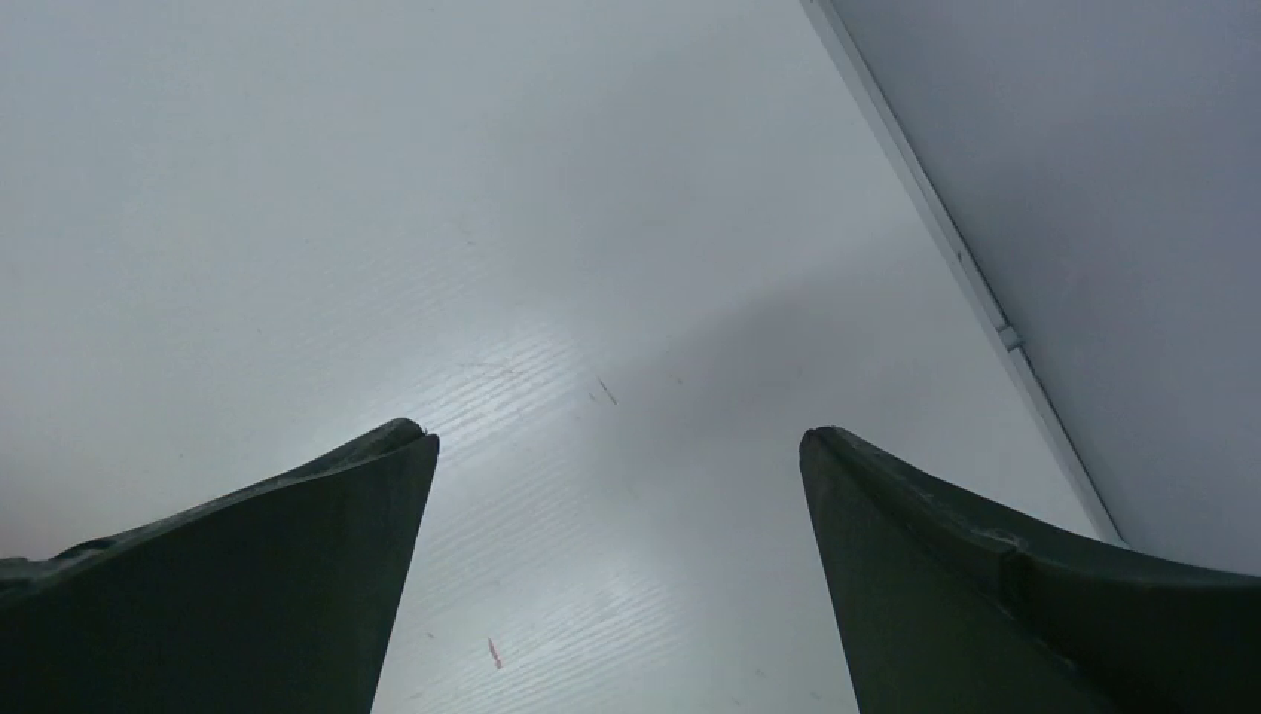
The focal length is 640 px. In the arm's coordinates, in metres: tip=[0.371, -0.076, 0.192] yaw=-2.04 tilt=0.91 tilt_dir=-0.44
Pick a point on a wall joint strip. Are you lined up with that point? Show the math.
Wall joint strip: pixel (952, 253)
Where the gripper would land if lowered straight down: (631, 403)
Offset right in the image: about 0.166 m
Offset up in the image: about 0.077 m
Image right, in the arm's axes = (cos(yaw), sin(yaw)) = (cos(-2.04), sin(-2.04)) = (-0.452, -0.892)
Image up, in the arm's axes = (-sin(yaw), cos(yaw)) = (0.892, -0.452)
Move = offset right * image right + offset up * image up = 0.166 * (-0.452, -0.892) + 0.077 * (0.892, -0.452) = (-0.006, -0.183) m
Goal = tip + move = (0.371, -0.076) + (-0.006, -0.183) = (0.365, -0.259) m
Distance to move = sqrt((-0.006)^2 + (-0.183)^2) = 0.183 m
Lined up (within 0.02 m)? 0.183 >= 0.02, so no
